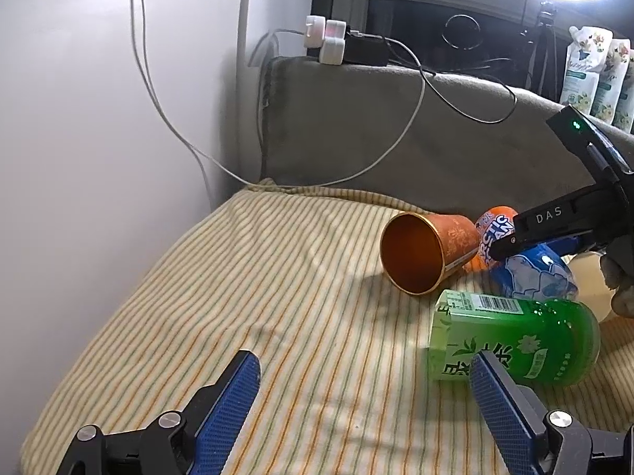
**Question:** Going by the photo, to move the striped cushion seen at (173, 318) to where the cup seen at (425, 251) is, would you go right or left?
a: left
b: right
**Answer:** b

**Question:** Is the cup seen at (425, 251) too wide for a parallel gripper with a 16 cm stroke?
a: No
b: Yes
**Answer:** a

